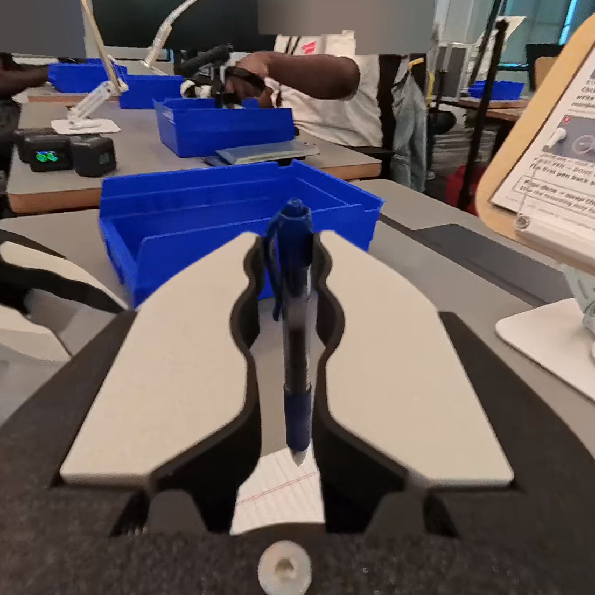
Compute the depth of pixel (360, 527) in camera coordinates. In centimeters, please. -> Roughly 27.3 centimeters
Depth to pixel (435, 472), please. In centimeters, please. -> Roughly 6.6 centimeters
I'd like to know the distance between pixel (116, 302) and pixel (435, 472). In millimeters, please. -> Roughly 275 millimeters
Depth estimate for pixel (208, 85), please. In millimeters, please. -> Roughly 1127 millimeters
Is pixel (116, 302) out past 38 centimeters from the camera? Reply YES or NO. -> NO
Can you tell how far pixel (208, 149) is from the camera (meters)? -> Roughly 0.961 meters
